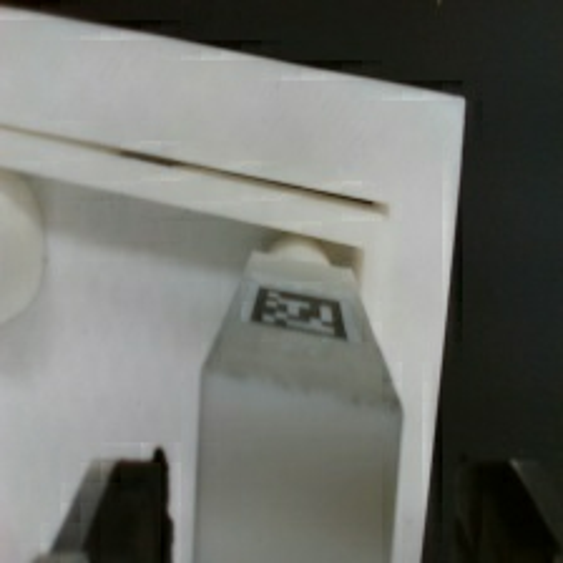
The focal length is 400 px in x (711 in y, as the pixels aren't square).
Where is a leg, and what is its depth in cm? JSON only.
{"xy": [297, 415], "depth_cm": 6.2}
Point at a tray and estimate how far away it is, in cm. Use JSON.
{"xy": [152, 302], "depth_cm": 15.3}
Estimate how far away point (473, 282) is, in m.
0.151
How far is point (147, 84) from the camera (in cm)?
12.1
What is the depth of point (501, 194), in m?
0.148
